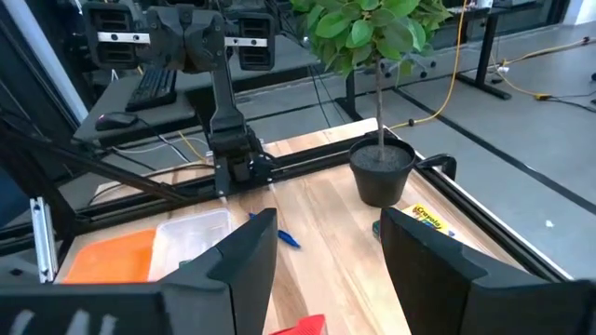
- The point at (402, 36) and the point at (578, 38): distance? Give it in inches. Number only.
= 200.4
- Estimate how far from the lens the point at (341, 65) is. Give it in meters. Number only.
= 0.414
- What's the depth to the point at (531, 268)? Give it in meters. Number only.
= 0.437
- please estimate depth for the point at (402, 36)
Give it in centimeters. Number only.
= 35.7
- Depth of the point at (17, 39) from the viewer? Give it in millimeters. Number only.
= 2504
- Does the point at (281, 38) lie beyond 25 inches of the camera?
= Yes
